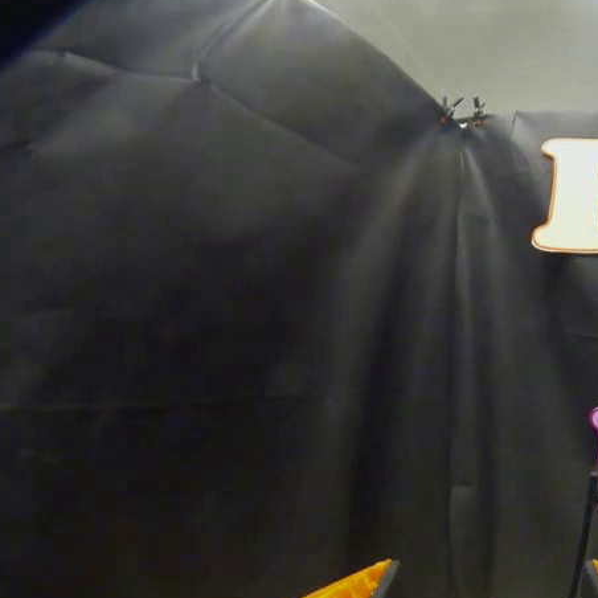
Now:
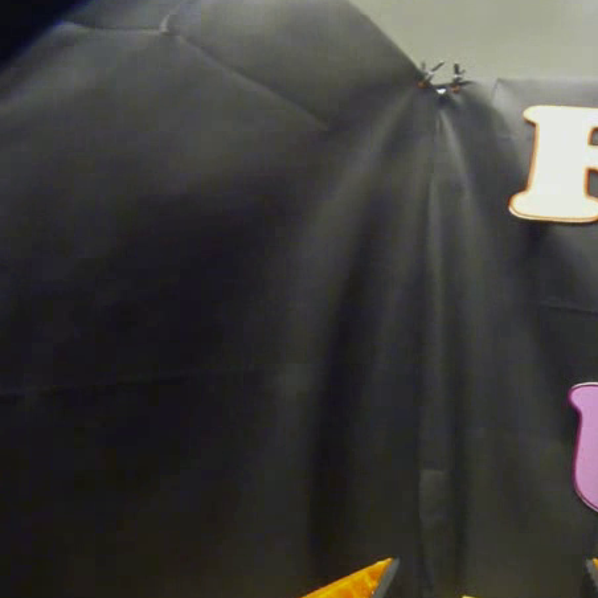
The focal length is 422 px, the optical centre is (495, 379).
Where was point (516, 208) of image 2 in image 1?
[538, 240]
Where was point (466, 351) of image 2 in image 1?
[494, 375]
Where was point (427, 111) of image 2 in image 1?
[452, 147]
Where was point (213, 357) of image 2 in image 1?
[263, 381]
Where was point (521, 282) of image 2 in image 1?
[544, 311]
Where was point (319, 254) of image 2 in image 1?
[356, 288]
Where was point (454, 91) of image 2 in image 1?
[476, 126]
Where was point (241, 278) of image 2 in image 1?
[287, 311]
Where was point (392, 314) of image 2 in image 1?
[424, 341]
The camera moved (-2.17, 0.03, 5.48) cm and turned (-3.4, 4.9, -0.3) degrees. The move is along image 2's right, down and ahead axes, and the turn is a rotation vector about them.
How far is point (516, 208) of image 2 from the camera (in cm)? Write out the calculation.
Match in image 1: (538, 240)
Lens distortion: too large to triangulate
Depth ≈ 77.6 cm
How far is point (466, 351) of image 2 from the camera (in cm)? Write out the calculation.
Match in image 1: (494, 375)
Lens distortion: small
With the camera's turn undone = (494, 375) rotated by (3.4, -4.9, 0.3) degrees = (458, 350)
Parallax in x = 458 - 466 = -8 px, too small to triangulate
Depth ≈ 84.8 cm
